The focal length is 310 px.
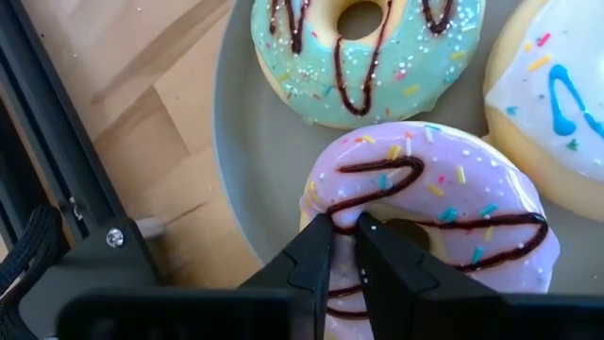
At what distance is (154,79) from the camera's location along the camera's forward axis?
19.1 centimetres

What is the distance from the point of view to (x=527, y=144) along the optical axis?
0.09 m

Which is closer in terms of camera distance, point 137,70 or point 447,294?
point 447,294

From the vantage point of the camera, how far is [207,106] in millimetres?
180

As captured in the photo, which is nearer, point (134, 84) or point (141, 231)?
point (141, 231)

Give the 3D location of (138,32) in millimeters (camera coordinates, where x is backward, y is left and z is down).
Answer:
(-193, 106, -90)

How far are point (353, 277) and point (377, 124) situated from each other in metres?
0.05

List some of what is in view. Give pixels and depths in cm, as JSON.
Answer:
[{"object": "grey plate", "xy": [241, 161], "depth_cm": 15.1}, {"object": "cream donut", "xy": [557, 105], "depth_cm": 8.2}, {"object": "pale-green donut", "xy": [377, 57], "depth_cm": 9.8}, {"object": "pink donut", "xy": [453, 184], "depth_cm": 8.6}]

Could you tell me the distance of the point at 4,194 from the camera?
20.6 cm

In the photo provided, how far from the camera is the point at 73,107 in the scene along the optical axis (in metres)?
0.20

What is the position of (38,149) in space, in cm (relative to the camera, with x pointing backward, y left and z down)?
(-19.5, 17.2, -1.6)

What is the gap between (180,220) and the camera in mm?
187

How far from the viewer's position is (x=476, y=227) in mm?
87

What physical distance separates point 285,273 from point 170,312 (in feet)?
0.10

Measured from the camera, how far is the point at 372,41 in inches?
3.95

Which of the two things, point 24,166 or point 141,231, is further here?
point 24,166

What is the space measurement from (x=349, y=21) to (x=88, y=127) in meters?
0.18

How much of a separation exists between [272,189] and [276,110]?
37 mm
